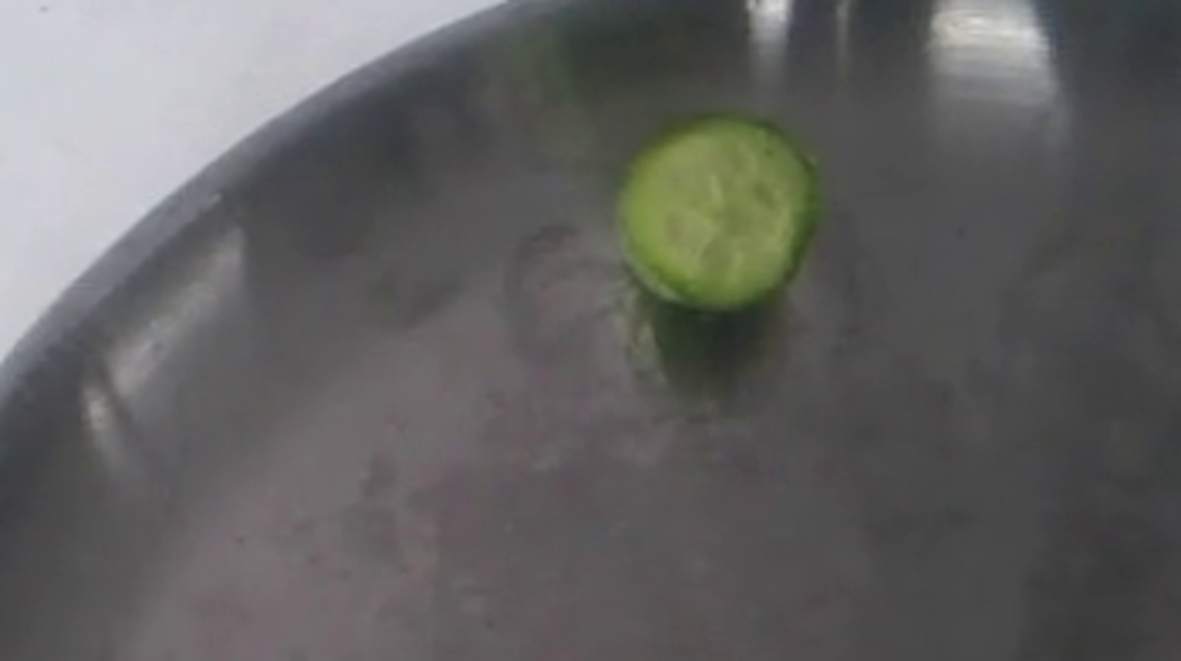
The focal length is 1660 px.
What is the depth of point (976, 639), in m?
0.195
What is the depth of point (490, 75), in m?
0.206
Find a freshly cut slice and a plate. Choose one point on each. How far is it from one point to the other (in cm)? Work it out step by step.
Freshly cut slice: at (720, 197), depth: about 19.3 cm
Plate: at (1074, 601), depth: about 19.6 cm
Difference in the image plane: about 6.3 cm
Depth difference = 19.6 - 19.3 = 0.3 cm
Straight-line distance = sqrt(difference in the image plane^2 + depth difference^2) = sqrt(6.3^2 + 0.3^2) = 6.3 cm
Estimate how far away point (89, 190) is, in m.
0.215
